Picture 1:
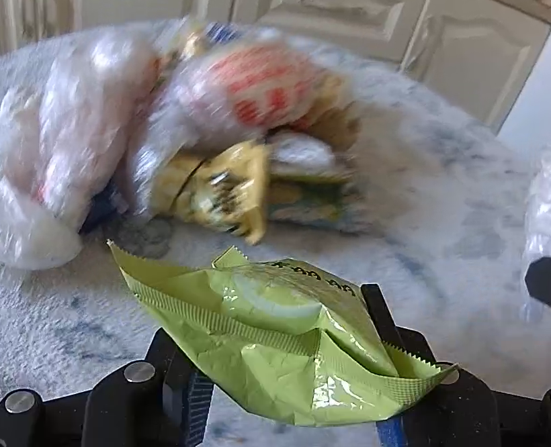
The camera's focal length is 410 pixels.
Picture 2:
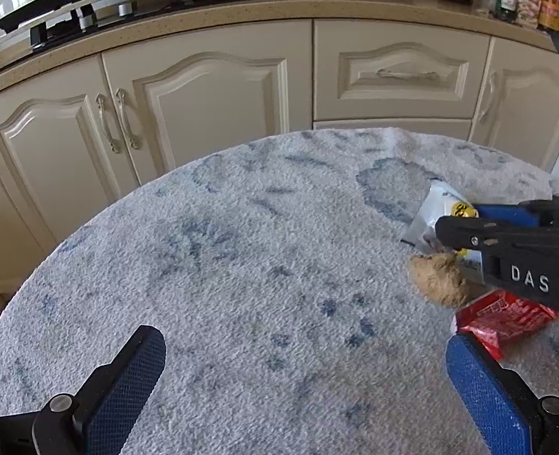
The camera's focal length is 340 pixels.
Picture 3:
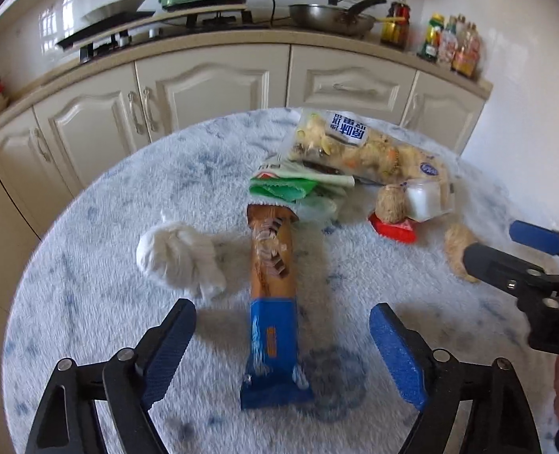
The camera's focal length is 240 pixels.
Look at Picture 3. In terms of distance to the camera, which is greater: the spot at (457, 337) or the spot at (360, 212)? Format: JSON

{"result": "spot at (360, 212)"}

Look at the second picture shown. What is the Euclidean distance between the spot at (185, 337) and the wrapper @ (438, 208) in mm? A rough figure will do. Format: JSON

{"result_mm": 170}

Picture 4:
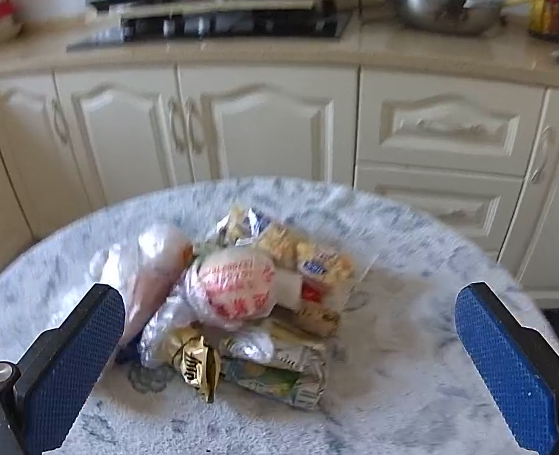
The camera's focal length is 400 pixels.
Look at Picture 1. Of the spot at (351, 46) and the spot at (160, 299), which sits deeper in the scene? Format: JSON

{"result": "spot at (351, 46)"}

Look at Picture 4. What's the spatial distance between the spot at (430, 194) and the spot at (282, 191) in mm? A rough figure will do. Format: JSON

{"result_mm": 509}

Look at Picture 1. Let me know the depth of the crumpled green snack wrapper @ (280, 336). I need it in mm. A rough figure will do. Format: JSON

{"result_mm": 77}

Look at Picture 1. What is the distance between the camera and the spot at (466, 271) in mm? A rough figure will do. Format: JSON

{"result_mm": 250}

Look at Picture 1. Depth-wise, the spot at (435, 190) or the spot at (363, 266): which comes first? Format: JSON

{"result": "spot at (363, 266)"}

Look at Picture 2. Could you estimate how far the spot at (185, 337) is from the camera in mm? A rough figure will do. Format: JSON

{"result_mm": 164}

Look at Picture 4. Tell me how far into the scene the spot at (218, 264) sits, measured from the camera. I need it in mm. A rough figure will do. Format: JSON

{"result_mm": 280}

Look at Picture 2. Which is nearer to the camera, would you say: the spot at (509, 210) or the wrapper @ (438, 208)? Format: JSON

{"result": "spot at (509, 210)"}

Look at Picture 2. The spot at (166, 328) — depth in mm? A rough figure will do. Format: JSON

{"result_mm": 168}

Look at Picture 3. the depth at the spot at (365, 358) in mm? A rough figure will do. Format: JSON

{"result_mm": 112}

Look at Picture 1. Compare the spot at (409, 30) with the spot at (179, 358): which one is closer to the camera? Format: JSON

{"result": "spot at (179, 358)"}

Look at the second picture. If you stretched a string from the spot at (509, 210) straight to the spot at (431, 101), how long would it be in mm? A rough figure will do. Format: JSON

{"result_mm": 591}

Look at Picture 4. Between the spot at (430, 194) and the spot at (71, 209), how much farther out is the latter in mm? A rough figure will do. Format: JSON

{"result_mm": 349}

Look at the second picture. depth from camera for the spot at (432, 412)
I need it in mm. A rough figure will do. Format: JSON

{"result_mm": 125}

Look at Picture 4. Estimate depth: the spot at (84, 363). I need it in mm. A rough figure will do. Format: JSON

{"result_mm": 87}

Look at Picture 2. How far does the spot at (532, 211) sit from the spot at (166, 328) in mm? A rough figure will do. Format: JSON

{"result_mm": 212}

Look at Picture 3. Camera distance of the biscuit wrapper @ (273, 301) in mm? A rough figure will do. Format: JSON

{"result_mm": 118}

